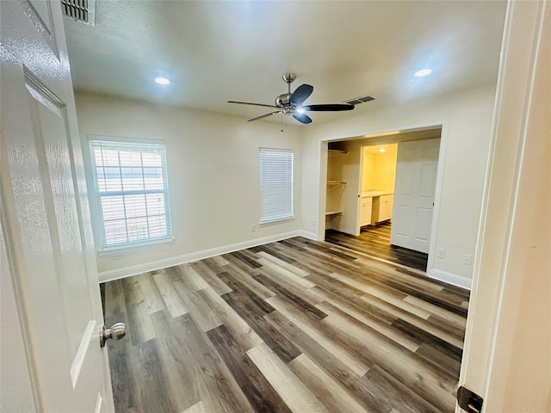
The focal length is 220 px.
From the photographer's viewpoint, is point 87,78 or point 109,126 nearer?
point 87,78

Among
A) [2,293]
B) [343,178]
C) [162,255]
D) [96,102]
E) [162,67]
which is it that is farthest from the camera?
[343,178]

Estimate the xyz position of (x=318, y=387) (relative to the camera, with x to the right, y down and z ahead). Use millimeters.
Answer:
(300, 1275, 1582)

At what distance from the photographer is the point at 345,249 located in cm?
438

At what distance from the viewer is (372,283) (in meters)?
3.04

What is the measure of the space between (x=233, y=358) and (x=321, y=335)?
0.81m

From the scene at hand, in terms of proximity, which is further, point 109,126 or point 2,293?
point 109,126

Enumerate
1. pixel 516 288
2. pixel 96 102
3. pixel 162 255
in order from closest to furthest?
1. pixel 516 288
2. pixel 96 102
3. pixel 162 255

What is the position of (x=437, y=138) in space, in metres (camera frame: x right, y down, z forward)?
(2.85, -1.20, 3.95)

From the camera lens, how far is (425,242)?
422 cm

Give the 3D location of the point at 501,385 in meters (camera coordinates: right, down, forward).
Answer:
(0.45, 0.36, 0.45)

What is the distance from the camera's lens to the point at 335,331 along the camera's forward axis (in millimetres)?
2133

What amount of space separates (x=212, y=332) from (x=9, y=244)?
2.20 m

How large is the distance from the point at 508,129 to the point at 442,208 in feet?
10.8

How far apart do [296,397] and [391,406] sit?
61 centimetres

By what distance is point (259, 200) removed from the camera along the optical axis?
4613mm

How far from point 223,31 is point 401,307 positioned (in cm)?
315

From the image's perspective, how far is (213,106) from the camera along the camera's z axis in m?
3.45

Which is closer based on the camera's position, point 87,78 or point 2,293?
point 2,293

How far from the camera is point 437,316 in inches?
93.3

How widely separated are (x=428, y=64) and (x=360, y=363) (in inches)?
109

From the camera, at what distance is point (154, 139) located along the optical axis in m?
3.31

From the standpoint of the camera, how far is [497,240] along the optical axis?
1.49 ft
